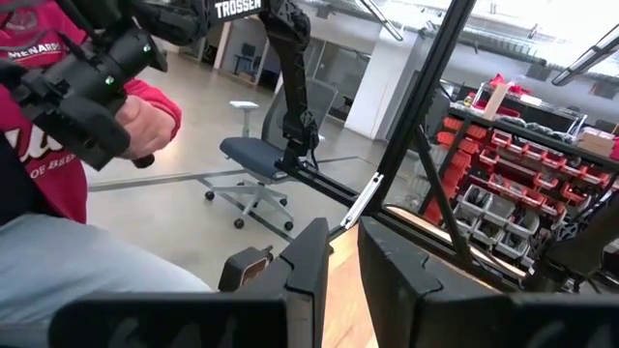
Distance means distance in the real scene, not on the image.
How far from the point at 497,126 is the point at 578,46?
2.691 meters

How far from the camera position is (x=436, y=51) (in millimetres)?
610

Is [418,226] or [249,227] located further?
[249,227]

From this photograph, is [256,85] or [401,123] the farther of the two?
[256,85]

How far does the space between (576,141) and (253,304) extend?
7.674 feet

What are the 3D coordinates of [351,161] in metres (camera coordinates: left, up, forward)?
(-0.568, 0.201, 4.407)

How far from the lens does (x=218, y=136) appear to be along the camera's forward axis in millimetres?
3722

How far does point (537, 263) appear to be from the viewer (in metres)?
0.583

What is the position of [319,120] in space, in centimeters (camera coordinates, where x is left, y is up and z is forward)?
(-6.0, 39.1, 219.8)

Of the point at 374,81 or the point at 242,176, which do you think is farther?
the point at 374,81

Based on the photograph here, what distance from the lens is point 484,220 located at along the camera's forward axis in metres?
2.044

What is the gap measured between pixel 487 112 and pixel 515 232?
0.893 meters

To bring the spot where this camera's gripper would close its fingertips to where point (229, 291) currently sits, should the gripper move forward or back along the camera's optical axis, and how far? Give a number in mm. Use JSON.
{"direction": "forward", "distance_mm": 234}

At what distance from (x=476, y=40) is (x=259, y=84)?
11.895 feet

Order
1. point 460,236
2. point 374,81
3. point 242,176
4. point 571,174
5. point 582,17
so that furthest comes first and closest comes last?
point 374,81 → point 582,17 → point 242,176 → point 571,174 → point 460,236

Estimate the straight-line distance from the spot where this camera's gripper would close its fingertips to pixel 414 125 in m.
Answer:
0.591

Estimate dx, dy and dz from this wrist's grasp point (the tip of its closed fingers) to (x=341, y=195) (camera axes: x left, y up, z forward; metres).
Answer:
(-0.063, -0.028, 0.640)

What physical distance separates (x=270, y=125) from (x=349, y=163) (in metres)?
2.150

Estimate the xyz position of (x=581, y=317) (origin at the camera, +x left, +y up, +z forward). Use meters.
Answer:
(-0.031, -0.016, 0.035)

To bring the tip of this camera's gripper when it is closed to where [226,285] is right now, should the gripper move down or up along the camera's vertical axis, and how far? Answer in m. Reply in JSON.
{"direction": "down", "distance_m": 0.102}

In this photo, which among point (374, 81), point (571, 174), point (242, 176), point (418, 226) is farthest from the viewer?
point (374, 81)

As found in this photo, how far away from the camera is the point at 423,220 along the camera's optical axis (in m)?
0.790

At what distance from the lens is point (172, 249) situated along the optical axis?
5.368 ft

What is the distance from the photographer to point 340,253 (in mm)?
532

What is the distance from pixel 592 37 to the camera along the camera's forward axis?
339.0 centimetres

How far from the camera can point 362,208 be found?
0.662 meters

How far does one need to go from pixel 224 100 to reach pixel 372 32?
9.270 ft
